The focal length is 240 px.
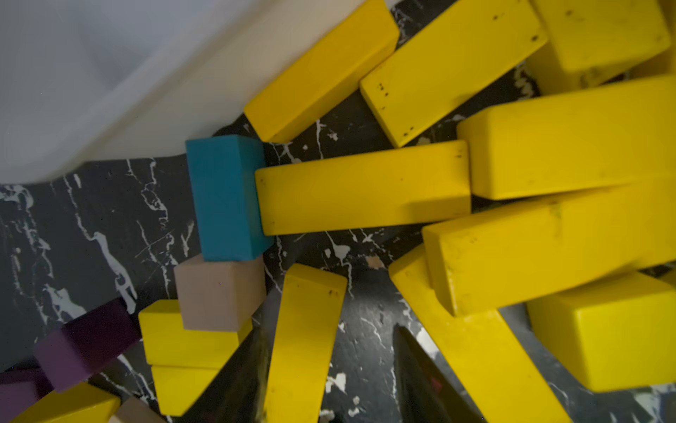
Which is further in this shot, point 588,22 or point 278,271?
point 278,271

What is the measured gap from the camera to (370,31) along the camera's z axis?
0.078 m

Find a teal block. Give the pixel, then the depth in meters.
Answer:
[227,197], 0.099 meters

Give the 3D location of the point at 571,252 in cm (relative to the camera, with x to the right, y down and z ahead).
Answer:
(8.5, 1.5, 8.3)

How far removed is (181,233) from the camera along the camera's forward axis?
0.443 ft

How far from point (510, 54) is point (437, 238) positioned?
65 millimetres

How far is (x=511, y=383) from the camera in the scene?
0.101m

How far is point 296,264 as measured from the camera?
0.382 ft

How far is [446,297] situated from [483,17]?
0.094 m

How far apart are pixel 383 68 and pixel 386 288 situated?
9.2cm

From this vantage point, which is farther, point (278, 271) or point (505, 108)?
point (278, 271)

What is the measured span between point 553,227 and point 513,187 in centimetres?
2.1

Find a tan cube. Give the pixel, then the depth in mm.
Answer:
(218, 293), 102 mm

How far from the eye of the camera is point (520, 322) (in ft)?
0.365

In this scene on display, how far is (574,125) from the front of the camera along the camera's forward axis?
0.236 feet

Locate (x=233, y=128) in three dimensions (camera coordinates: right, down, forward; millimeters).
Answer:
(-48, -36, 116)

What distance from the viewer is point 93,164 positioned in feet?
0.458

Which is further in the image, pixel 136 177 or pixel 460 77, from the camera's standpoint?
pixel 136 177

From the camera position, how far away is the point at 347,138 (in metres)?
0.111
